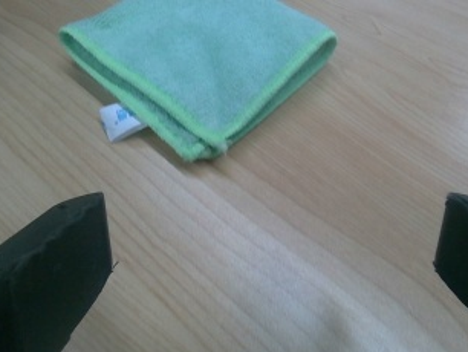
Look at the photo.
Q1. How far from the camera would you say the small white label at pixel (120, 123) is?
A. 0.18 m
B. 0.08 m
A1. A

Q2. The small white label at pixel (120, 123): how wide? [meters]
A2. 0.02 m

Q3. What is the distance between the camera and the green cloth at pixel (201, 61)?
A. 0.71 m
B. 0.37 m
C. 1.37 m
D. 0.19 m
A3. D

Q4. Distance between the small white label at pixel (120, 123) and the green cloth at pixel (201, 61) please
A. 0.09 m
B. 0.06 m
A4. B

